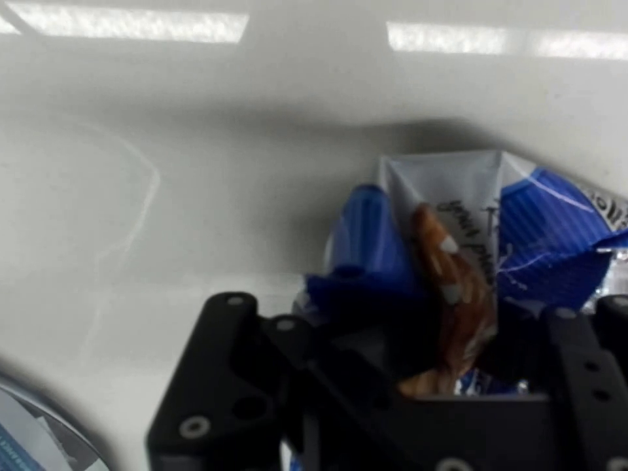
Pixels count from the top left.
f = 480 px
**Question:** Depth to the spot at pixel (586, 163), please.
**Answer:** The camera is 158mm from the spot at pixel (586, 163).

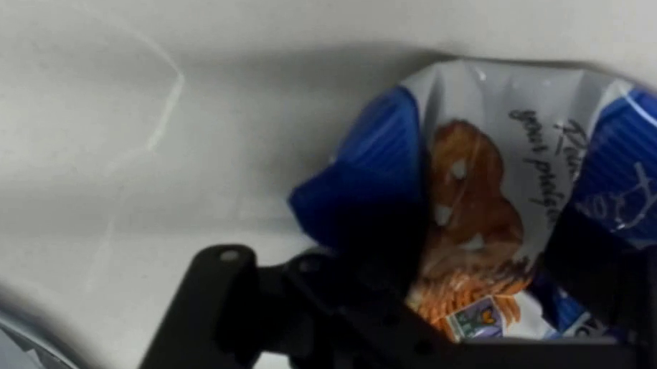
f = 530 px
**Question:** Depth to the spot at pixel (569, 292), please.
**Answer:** The camera is 130mm from the spot at pixel (569, 292).

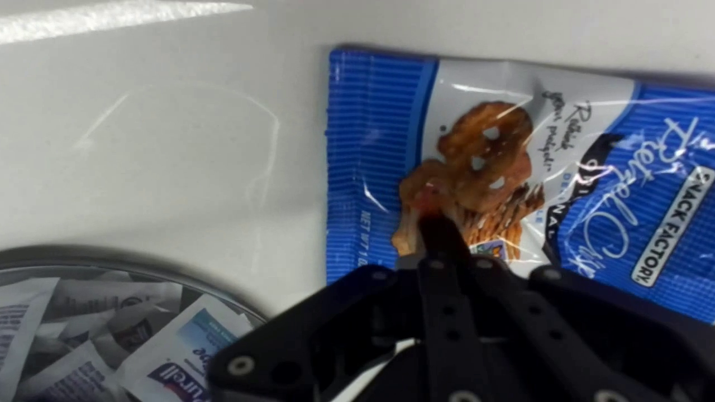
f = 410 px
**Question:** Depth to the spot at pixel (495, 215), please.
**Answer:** The camera is 171mm from the spot at pixel (495, 215).

